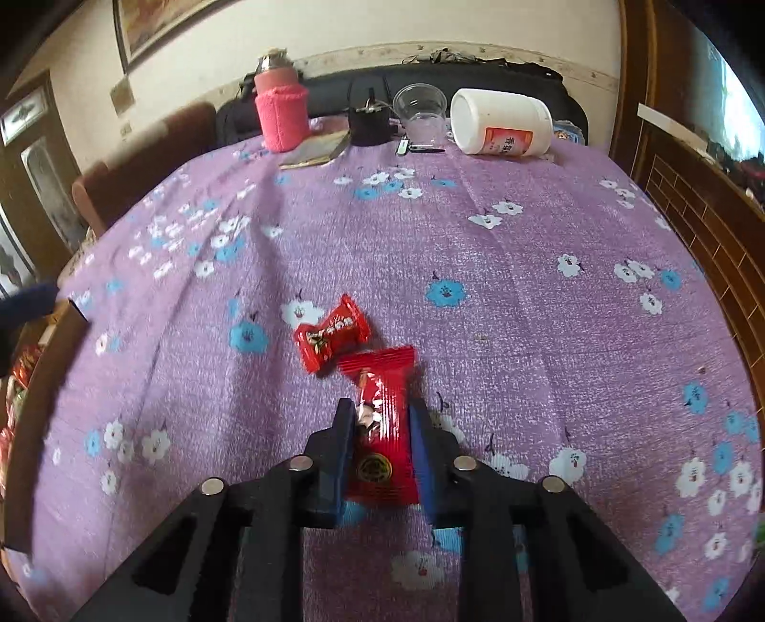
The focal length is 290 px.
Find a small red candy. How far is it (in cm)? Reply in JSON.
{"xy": [332, 333], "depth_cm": 14.5}
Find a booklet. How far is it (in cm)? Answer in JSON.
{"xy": [315, 150], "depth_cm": 34.8}
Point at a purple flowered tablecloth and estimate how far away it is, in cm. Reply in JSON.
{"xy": [478, 286], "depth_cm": 17.1}
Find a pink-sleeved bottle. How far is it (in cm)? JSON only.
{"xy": [280, 108], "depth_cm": 33.7}
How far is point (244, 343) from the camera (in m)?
0.156
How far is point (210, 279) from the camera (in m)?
0.207
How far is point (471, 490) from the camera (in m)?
0.067
